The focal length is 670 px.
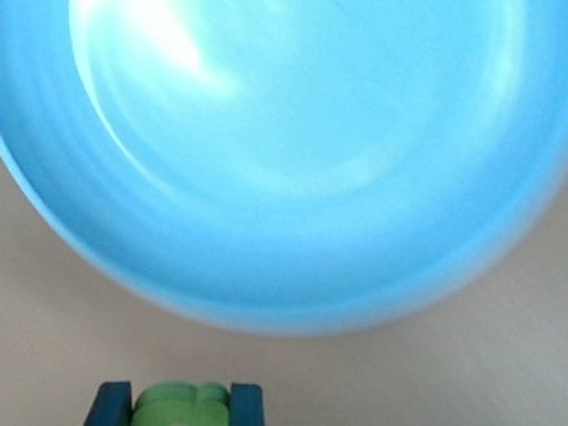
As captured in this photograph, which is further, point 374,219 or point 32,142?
point 374,219

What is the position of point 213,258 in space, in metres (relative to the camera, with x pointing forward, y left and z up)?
(0.223, 0.024, -0.015)

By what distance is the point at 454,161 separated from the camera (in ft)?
0.768

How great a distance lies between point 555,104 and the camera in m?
0.224

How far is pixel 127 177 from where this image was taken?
22.1 cm

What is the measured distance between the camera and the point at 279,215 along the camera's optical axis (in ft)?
0.757

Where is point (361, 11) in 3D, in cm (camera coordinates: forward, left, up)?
(23.1, -2.6, 6.9)

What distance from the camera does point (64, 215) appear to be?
0.205 m

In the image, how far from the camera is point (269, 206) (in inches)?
9.07

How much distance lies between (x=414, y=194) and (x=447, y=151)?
1.9cm

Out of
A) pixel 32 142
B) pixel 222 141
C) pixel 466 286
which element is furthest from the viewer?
pixel 466 286

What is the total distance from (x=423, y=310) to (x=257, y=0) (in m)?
0.124

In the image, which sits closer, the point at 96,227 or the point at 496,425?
the point at 96,227

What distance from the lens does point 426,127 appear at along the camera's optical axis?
0.236 metres

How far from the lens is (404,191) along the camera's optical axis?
0.234 metres

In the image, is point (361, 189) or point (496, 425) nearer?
point (361, 189)

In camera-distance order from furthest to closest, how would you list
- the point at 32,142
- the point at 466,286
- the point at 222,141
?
the point at 466,286, the point at 222,141, the point at 32,142

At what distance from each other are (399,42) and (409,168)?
4.4 centimetres

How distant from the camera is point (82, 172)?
215mm

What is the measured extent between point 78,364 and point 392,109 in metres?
0.141

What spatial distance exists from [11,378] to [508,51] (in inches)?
8.06

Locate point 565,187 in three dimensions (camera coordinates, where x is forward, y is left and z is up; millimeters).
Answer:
(250, -100, 9)

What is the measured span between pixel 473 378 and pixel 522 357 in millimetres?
19
